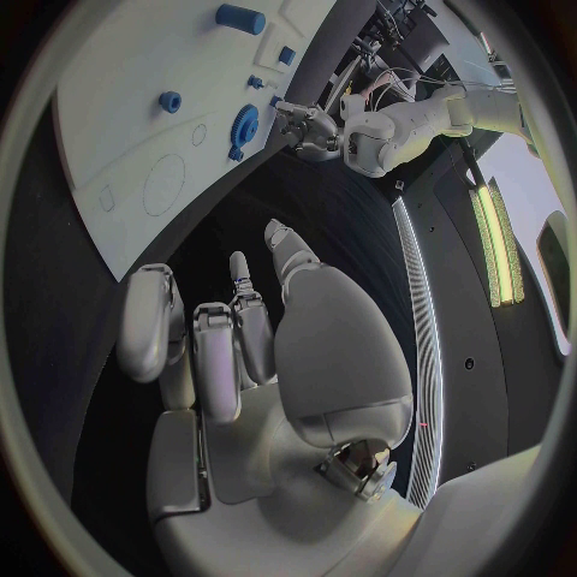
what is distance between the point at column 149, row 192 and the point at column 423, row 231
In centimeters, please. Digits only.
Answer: 247.8
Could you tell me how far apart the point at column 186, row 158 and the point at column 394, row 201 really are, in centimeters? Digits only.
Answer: 318.4
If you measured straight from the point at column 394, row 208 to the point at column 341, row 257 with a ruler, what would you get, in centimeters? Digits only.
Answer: 219.8
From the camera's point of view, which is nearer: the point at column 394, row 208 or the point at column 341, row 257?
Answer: point at column 341, row 257
